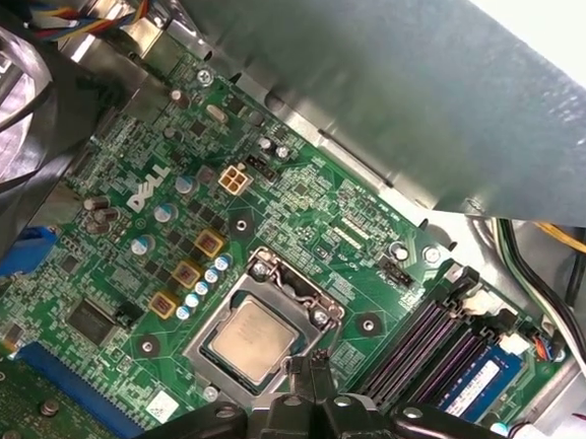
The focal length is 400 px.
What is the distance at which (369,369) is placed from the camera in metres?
0.19

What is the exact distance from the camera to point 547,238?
19.4 centimetres

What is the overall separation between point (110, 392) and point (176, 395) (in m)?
0.03

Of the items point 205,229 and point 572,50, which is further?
point 205,229

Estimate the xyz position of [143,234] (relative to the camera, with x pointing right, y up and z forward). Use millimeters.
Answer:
(-72, -7, 192)

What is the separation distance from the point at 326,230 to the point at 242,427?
0.10m

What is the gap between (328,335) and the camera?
0.618 feet

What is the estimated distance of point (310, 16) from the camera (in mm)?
80

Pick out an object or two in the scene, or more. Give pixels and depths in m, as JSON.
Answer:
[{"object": "cpu", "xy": [253, 337], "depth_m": 0.184}, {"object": "green board", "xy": [296, 211], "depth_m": 0.188}]

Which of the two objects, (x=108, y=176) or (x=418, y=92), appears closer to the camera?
(x=418, y=92)

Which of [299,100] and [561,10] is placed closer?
[561,10]

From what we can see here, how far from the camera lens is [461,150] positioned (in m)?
0.09

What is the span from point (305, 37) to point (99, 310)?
6.47 inches

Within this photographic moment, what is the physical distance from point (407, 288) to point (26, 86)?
17.1cm

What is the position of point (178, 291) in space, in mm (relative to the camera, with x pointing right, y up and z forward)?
(-55, -34, 190)

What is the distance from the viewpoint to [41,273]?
0.19 m

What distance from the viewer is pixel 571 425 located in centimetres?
19.8

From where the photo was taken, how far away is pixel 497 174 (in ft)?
0.28
